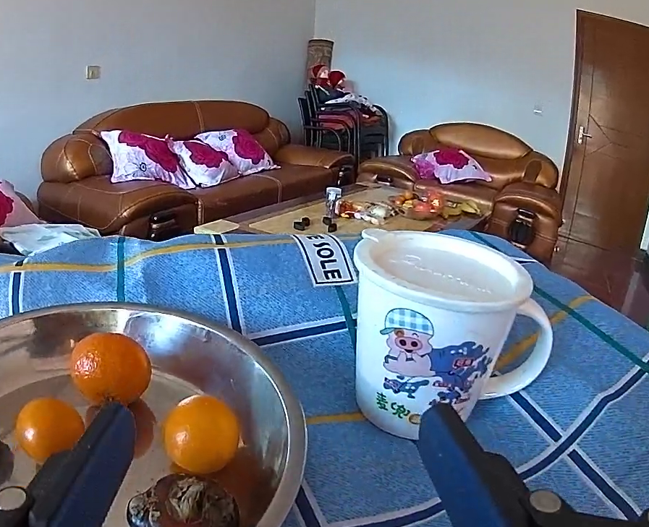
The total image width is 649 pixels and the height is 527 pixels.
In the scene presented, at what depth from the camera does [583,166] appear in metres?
3.468

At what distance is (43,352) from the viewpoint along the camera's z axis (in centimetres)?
24.6

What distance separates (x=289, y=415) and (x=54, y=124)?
9.039ft

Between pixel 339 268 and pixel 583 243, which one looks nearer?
pixel 339 268

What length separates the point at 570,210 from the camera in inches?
142.32

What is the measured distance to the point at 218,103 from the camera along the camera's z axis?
314.5cm

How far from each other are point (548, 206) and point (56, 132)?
3.217m

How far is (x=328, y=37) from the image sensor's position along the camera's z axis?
13.713 feet

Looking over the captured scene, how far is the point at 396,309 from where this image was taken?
0.689 ft

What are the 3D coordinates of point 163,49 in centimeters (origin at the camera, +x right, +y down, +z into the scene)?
(-110.7, -156.2, 278.2)

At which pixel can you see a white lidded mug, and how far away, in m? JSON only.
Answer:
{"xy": [440, 331], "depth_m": 0.203}

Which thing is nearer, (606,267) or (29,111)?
(29,111)

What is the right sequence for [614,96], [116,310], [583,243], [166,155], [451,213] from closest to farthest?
[116,310] < [451,213] < [166,155] < [614,96] < [583,243]

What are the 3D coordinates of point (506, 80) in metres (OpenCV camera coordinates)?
(1.656, -1.641, 3.521)

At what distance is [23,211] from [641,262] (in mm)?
4620

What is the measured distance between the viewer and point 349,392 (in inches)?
11.01

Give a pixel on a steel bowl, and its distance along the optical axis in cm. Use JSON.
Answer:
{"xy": [270, 392], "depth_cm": 22.0}

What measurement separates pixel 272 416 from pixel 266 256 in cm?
14.4

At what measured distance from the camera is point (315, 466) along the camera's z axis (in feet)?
0.685
